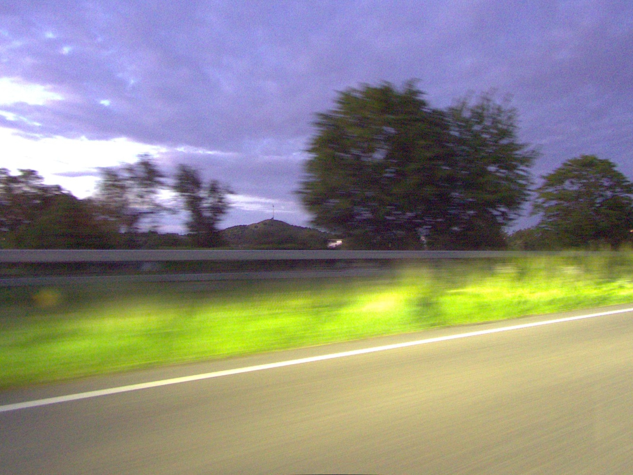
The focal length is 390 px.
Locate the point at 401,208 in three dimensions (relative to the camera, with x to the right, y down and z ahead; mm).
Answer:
(5249, -1714, 23624)

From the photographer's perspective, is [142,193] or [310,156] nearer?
[310,156]

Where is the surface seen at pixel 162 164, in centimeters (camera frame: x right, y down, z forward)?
(-1234, -562, 3208)

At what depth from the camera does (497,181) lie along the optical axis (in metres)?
26.6

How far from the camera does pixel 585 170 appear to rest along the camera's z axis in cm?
3958

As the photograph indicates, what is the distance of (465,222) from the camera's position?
27075 mm

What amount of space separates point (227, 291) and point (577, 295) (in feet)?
25.7

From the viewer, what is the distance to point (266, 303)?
22.5 ft

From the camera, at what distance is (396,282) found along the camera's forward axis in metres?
7.75

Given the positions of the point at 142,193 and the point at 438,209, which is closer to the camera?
the point at 438,209

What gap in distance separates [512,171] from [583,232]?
16.0 m

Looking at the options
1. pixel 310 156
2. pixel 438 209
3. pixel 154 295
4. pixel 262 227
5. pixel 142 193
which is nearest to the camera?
pixel 154 295

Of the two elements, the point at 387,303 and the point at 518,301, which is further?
the point at 518,301

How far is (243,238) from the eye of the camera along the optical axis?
141 ft

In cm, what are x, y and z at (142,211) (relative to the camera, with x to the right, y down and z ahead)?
(-1388, -200, 3209)

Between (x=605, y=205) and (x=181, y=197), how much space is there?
4039cm

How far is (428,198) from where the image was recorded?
81.1ft

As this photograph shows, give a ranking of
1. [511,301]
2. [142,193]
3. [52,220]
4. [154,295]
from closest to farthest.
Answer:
[154,295]
[511,301]
[142,193]
[52,220]

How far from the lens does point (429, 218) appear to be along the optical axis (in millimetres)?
27991

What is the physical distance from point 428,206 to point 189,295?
68.3 ft

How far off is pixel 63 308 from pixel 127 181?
27.5 m

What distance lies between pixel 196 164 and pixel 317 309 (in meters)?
32.6

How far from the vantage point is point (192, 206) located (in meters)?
36.7
